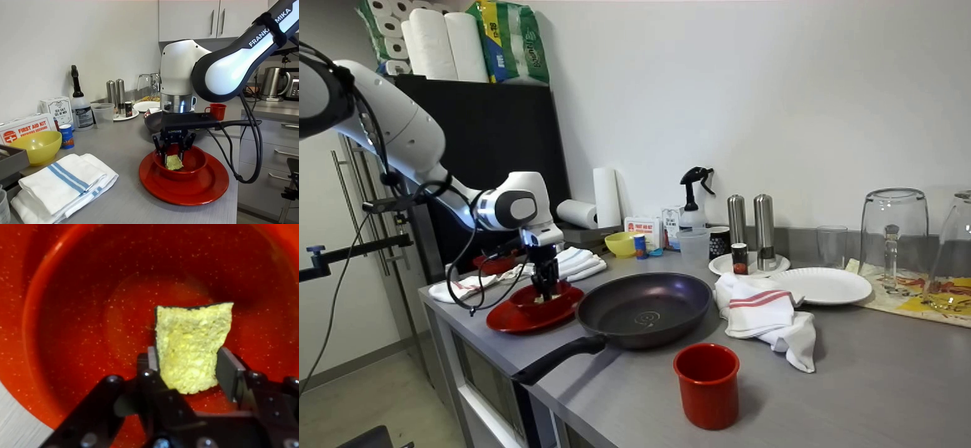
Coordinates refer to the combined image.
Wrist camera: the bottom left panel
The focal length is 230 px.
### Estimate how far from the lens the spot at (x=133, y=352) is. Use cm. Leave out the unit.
18.7

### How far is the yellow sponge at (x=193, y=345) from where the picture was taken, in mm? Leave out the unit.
157

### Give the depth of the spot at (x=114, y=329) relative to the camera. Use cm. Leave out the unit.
17.9

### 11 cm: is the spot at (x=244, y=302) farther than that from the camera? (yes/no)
yes

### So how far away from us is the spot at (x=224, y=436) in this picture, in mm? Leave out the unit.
87

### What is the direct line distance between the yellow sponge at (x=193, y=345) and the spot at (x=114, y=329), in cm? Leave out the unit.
6.4

